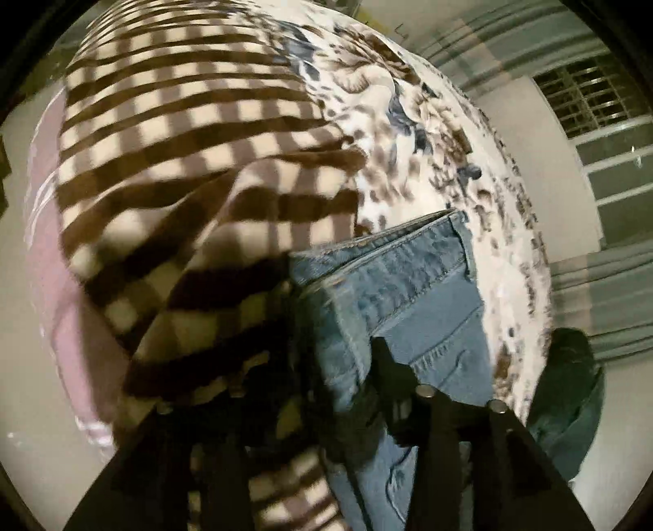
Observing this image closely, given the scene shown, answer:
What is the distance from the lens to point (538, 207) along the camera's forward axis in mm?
980

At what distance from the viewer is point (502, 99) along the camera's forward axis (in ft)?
2.96

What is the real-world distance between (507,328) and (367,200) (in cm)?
35.5

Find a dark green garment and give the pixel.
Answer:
[571, 388]

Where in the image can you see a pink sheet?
(53,286)

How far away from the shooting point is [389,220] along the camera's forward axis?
169mm

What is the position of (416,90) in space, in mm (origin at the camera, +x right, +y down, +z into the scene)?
(134, -287, 294)

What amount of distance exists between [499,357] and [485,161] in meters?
0.43

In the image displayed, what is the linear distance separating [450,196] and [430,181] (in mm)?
44

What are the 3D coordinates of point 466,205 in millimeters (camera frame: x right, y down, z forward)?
(178, -93, 285)

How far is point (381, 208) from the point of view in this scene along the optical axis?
0.546ft

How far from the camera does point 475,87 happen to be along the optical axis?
0.97 meters

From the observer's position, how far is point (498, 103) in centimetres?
93.1

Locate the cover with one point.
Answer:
(184, 163)

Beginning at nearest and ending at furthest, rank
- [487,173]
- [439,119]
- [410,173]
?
1. [410,173]
2. [439,119]
3. [487,173]

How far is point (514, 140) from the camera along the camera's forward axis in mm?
956

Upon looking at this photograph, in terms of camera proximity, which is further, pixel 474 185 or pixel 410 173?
pixel 474 185

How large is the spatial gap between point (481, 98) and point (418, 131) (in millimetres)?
1387

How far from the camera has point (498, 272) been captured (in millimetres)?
336
